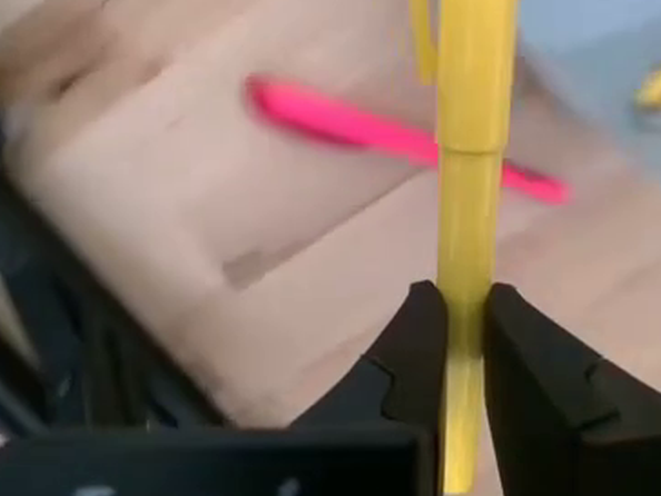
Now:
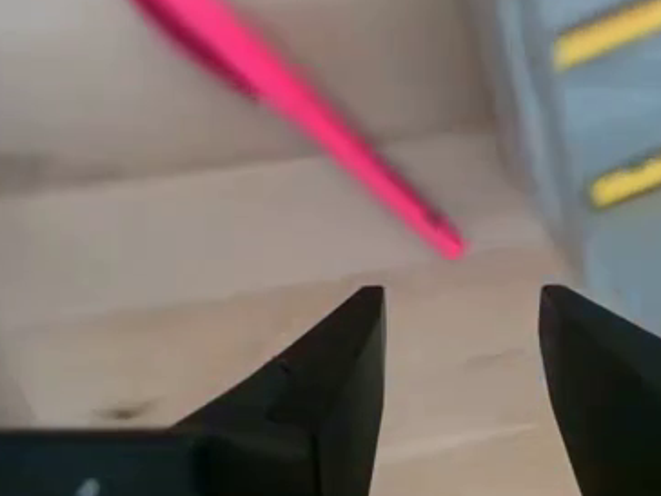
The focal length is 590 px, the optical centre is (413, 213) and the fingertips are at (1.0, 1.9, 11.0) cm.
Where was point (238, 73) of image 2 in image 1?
[350, 140]
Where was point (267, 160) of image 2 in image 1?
[390, 190]
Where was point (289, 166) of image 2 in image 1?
[406, 184]
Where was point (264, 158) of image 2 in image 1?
[388, 190]
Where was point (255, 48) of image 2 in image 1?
[357, 118]
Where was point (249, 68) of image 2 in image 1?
[354, 131]
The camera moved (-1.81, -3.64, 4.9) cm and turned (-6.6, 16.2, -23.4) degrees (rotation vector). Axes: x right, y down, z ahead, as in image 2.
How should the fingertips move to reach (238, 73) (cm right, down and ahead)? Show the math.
Match in image 1: (350, 140)
Lens distortion: small
Without the rotation = (350, 140) rotated by (6.6, -16.2, 23.4) degrees = (226, 7)
Parallax in y = 7 - 73 = -66 px
Pixels from centre = 7 - 213 = -206 px
Depth = (focal length × move down - pixels from centre × move ahead) / parallax = (590 × (-3.64) - (-206) × 4.9) / (-66) = (-2147.6 - (-1009.4)) / (-66) = -1138.2 / (-66) = 17.2 cm
Right of the camera = (x - centre x) × depth / focal length = (238 - 413) × 17.2 / 590 = -5.1 cm
Down from the camera = (y - centre y) × depth / focal length = (73 - 213) × 17.2 / 590 = -4.1 cm
From the fingertips = (right, down, depth) - fingertips = (-5.1, -4.1, 17.2) - (1.0, 1.9, 11.0) = (-6.1, -6.0, 6.2) cm
Between the fingers? no
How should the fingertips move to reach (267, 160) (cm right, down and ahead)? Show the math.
Match in image 1: (390, 190)
Lens distortion: small
Without the rotation = (390, 190) rotated by (6.6, -16.2, 23.4) degrees = (246, 77)
Parallax in y = 77 - 160 = -83 px
Pixels from centre = 77 - 213 = -136 px
Depth = (focal length × move down - pixels from centre × move ahead) / parallax = (590 × (-3.64) - (-136) × 4.9) / (-83) = (-2147.6 - (-666.4)) / (-83) = -1481.2 / (-83) = 17.8 cm
Right of the camera = (x - centre x) × depth / focal length = (267 - 413) × 17.8 / 590 = -4.4 cm
Down from the camera = (y - centre y) × depth / focal length = (160 - 213) × 17.8 / 590 = -1.6 cm
From the fingertips = (right, down, depth) - fingertips = (-4.4, -1.6, 17.8) - (1.0, 1.9, 11.0) = (-5.4, -3.5, 6.8) cm
Between the fingers? no
